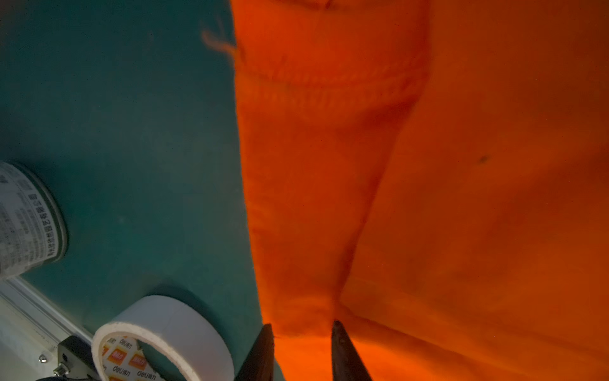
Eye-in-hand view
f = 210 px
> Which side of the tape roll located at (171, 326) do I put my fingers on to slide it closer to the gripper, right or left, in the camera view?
left
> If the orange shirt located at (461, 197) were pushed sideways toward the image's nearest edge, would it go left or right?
right
